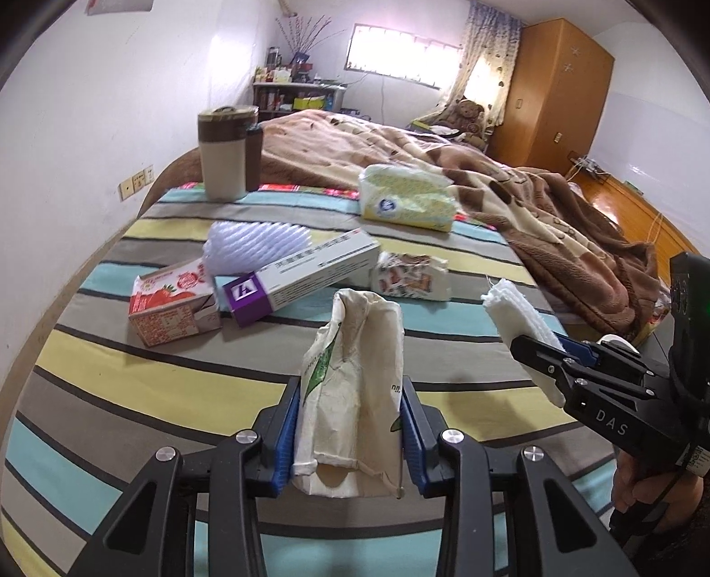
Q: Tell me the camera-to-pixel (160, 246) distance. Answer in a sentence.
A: Seen from the camera, pixel (160, 246) lies at a depth of 0.259 metres.
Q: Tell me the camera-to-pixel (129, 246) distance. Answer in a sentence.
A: Seen from the camera, pixel (129, 246) lies at a depth of 0.251 metres.
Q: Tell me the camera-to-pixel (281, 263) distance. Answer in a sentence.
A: Seen from the camera, pixel (281, 263) lies at a depth of 0.219 metres.
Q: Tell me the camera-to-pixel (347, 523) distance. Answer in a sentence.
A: Seen from the camera, pixel (347, 523) lies at a depth of 0.112 metres.
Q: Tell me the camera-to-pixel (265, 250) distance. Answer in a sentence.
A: Seen from the camera, pixel (265, 250) lies at a depth of 0.217 metres.
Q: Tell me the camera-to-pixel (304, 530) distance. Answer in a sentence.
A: Seen from the camera, pixel (304, 530) lies at a depth of 0.105 metres.
